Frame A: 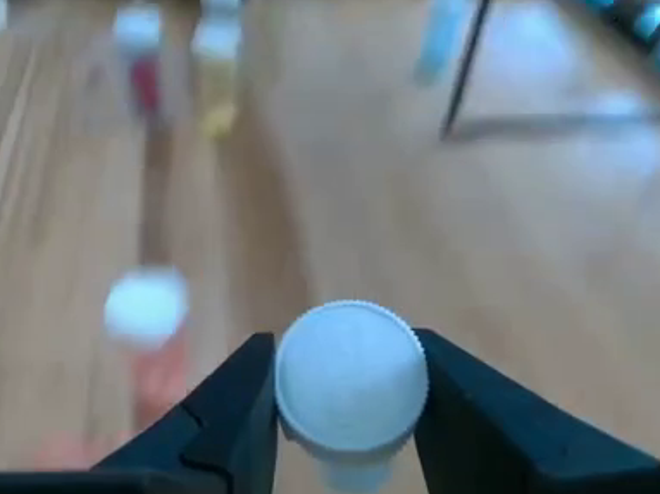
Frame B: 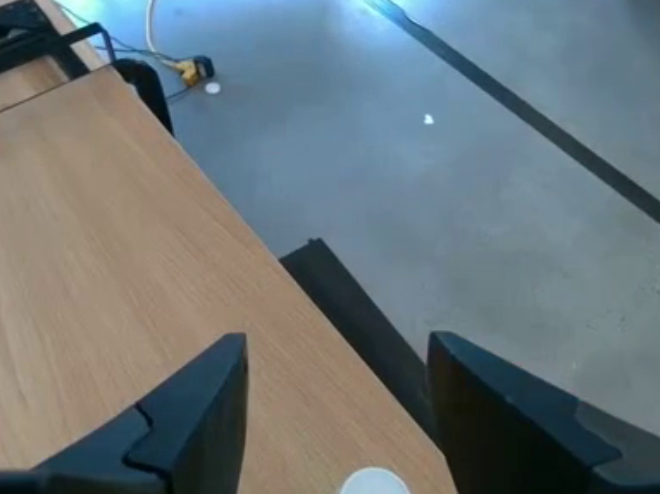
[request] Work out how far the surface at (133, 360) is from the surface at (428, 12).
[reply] 2.169 m.
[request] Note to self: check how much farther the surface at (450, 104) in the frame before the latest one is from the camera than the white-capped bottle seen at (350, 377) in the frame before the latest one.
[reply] 0.294 m.
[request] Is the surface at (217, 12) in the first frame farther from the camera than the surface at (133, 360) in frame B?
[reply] Yep.
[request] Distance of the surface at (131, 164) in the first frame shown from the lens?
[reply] 0.335 m.
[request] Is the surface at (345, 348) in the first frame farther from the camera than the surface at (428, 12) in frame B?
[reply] Nope.
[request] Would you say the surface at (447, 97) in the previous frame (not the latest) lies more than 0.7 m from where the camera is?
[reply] Nope.
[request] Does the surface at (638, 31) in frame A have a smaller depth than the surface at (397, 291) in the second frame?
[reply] Yep.
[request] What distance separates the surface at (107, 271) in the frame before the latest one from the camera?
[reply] 0.275 m.
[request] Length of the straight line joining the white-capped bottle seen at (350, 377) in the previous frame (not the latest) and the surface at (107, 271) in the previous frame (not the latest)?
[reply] 0.219 m.
